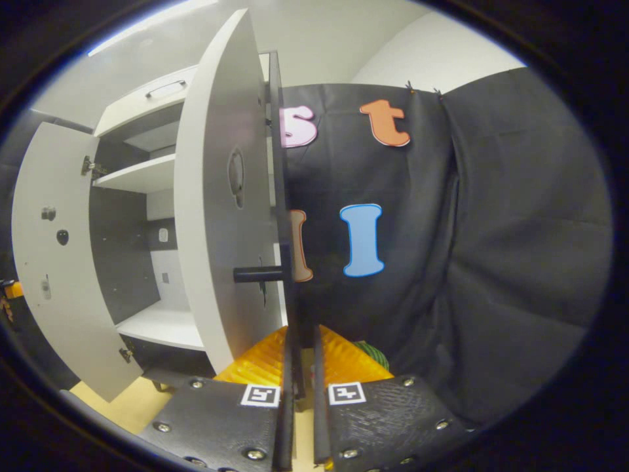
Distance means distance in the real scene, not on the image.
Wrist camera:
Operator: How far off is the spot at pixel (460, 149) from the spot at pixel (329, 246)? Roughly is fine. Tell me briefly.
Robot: Somewhere around 749 millimetres.
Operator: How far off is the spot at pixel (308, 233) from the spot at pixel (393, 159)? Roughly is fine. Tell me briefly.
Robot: Somewhere around 456 millimetres.
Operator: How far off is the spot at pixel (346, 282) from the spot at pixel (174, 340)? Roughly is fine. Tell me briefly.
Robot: Somewhere around 611 millimetres.
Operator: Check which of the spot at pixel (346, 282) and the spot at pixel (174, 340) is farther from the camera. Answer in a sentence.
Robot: The farther one is the spot at pixel (346, 282).
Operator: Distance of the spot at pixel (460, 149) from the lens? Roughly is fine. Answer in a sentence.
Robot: I'd estimate 675 millimetres.
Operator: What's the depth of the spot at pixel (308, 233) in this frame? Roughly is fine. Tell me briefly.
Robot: About 730 millimetres.
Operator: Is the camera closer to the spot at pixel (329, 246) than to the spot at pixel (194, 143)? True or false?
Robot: false
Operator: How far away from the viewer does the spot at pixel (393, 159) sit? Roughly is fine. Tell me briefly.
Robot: 720 millimetres or so.
